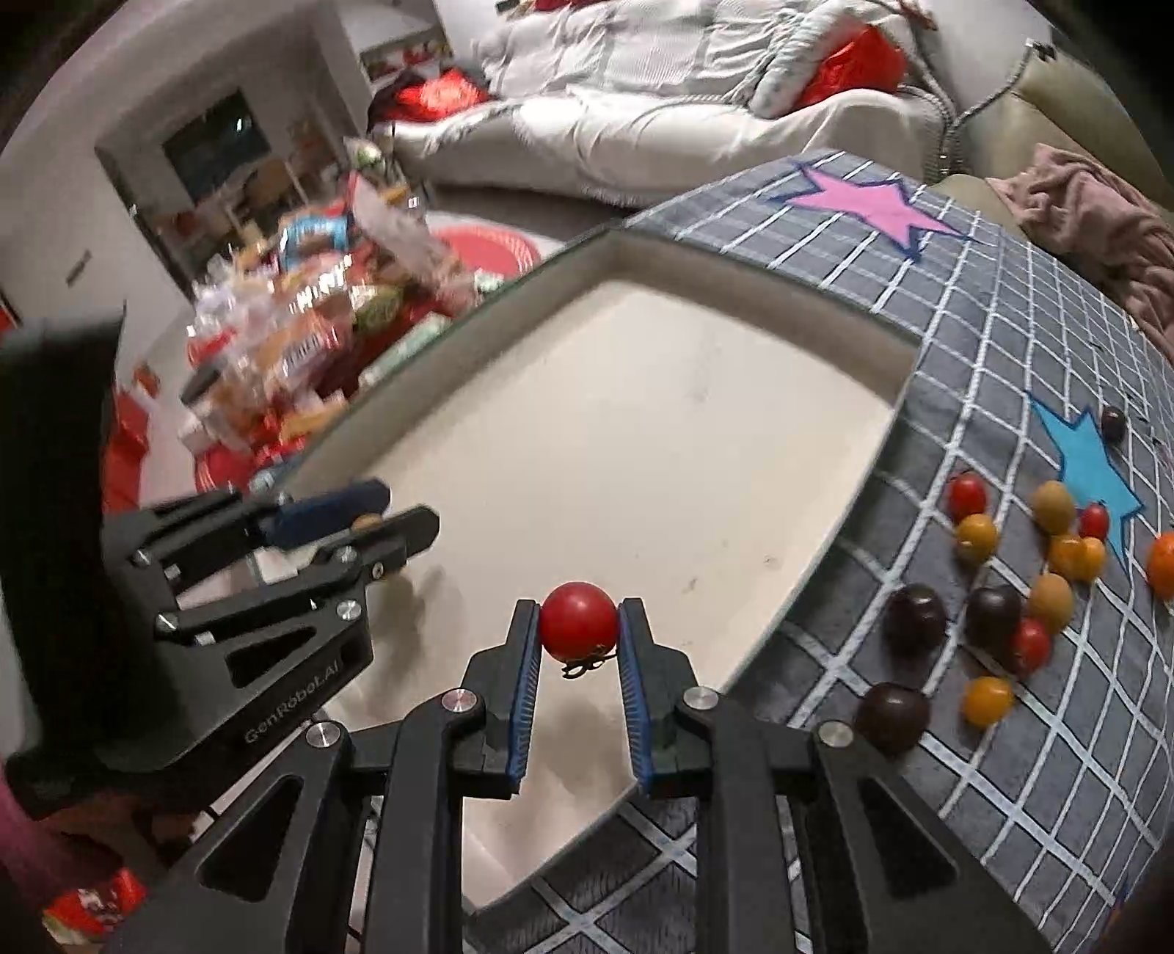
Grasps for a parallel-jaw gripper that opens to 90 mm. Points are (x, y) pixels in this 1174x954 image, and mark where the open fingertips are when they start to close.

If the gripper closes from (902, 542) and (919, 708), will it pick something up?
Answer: No

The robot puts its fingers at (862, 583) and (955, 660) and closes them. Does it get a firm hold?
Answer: Yes

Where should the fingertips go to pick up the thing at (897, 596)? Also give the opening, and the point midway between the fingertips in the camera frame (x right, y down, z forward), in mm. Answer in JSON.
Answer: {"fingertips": [[852, 562], [959, 686]], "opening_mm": 69, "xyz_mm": [123, 46, 128]}

